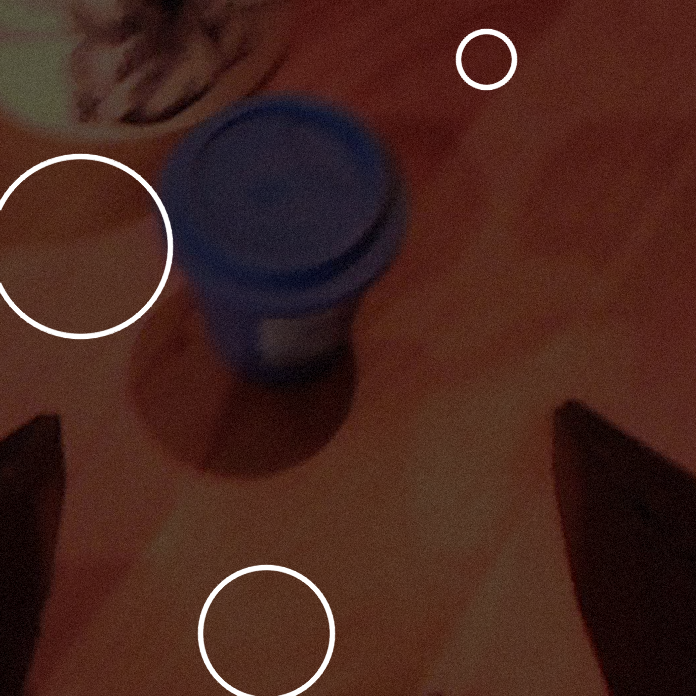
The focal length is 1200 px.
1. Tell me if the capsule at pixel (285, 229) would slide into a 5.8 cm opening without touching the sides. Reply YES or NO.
YES
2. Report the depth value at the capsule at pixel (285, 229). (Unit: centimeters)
16.7 cm
